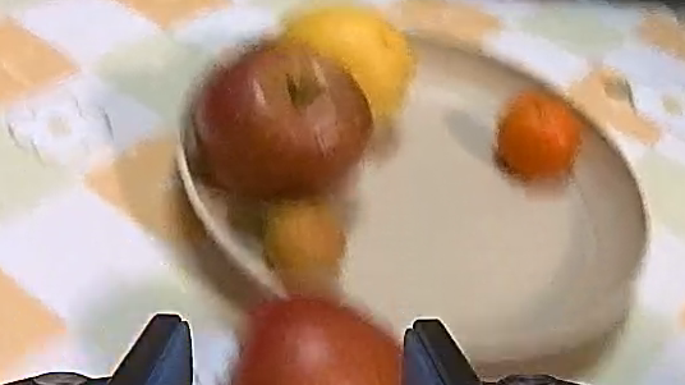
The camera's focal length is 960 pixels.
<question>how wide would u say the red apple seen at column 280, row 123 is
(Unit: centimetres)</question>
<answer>6.7 centimetres.</answer>
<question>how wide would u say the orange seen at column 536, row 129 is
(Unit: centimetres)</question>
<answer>3.8 centimetres.</answer>
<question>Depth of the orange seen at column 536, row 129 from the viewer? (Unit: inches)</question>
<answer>16.1 inches.</answer>
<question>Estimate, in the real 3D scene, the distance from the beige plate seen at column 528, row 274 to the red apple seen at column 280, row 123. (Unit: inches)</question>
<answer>4.8 inches.</answer>
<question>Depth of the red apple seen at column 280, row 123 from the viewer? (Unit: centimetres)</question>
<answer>34.1 centimetres.</answer>
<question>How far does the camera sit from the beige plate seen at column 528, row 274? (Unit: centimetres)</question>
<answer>37.4 centimetres.</answer>
